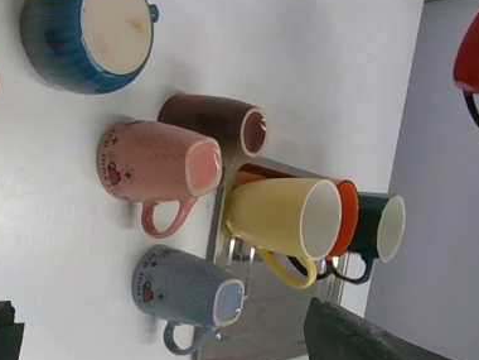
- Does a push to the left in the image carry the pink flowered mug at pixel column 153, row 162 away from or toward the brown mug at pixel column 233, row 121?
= away from
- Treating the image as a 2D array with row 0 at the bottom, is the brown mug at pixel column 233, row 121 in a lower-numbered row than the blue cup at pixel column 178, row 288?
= no
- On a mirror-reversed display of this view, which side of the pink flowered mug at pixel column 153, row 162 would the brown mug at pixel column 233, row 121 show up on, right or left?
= left
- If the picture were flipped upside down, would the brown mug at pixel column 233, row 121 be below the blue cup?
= yes
